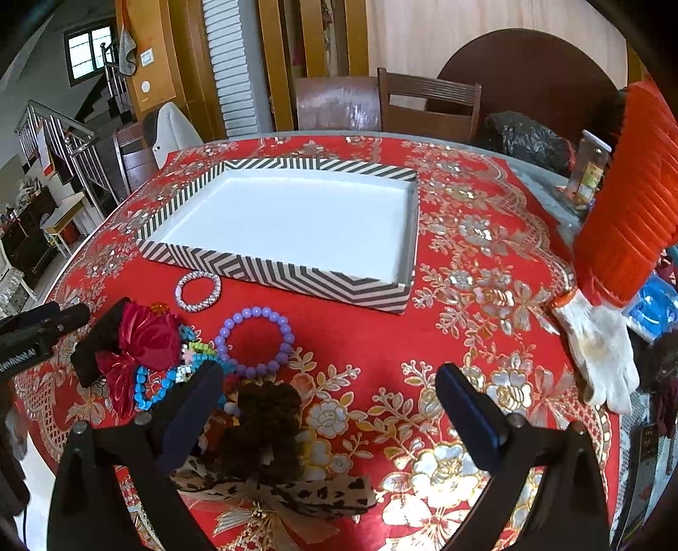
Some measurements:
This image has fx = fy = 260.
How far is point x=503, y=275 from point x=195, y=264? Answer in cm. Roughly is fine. About 34 centimetres.
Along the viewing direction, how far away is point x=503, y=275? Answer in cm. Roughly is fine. About 24 centimetres.
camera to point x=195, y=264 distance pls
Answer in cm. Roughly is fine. About 25 centimetres.
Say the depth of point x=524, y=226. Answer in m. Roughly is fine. About 0.29 metres.
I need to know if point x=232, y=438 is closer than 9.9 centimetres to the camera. No.
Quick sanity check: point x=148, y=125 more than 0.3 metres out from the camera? Yes.
